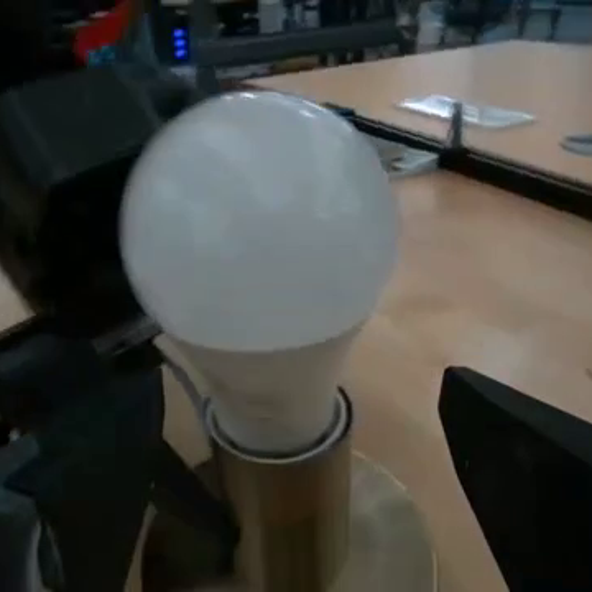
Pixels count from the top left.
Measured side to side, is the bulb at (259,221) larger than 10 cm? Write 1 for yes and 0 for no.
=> 0
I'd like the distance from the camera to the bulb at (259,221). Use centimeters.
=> 9.5
